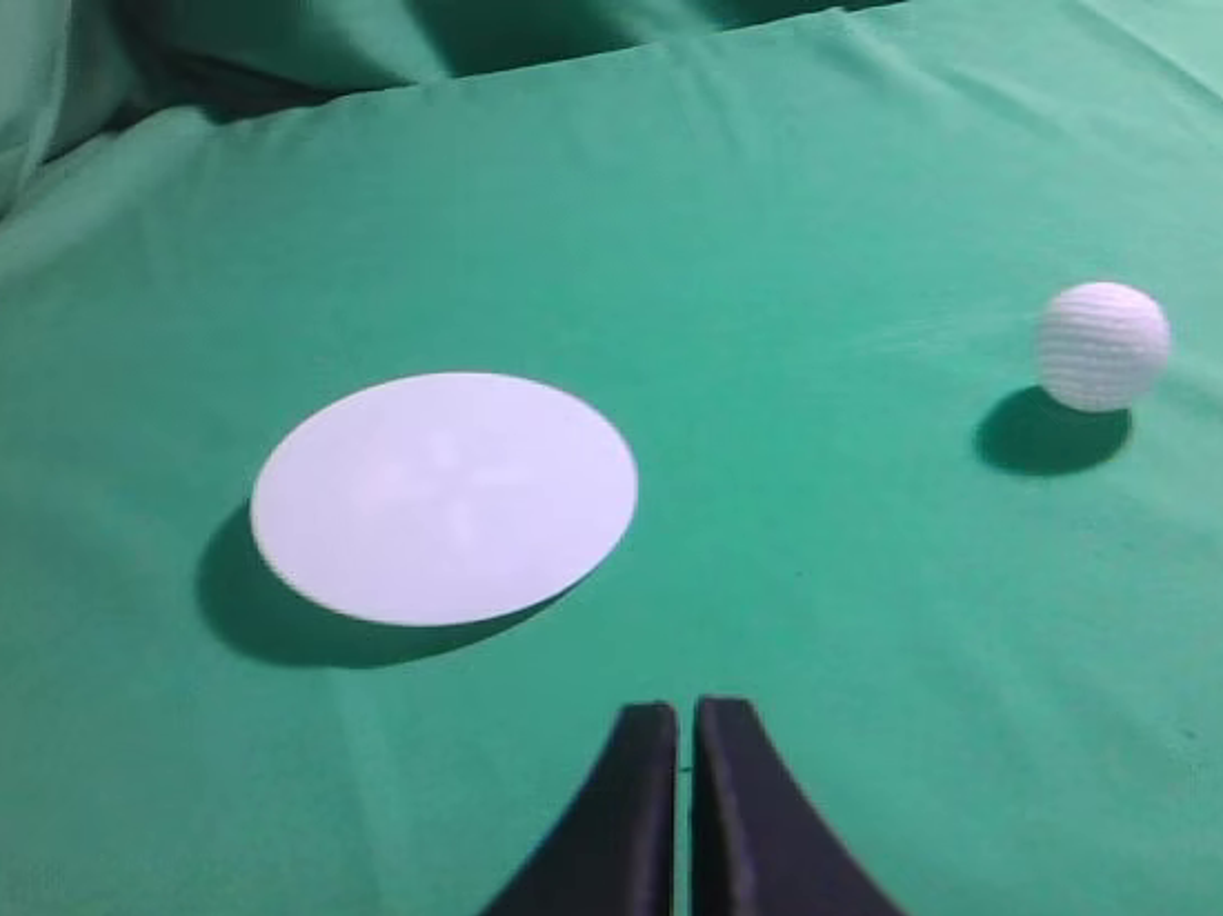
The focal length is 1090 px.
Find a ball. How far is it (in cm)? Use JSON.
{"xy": [1106, 339], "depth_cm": 32.8}
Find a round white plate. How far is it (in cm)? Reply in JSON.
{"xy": [439, 499], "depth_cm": 34.6}
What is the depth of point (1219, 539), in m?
0.31
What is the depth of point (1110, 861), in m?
0.24
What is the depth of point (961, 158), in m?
0.50
